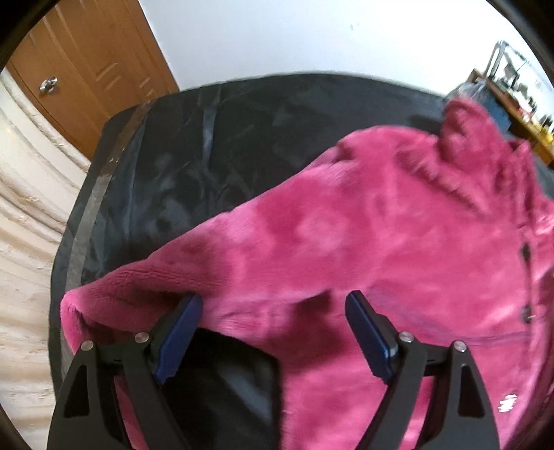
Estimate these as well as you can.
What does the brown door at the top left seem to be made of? Wood
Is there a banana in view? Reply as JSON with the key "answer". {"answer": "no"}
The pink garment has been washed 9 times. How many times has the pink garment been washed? The pink garment has been washed 9 times.
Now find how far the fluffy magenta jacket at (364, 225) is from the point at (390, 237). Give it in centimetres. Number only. 2.4
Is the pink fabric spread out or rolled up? Loosely spread out
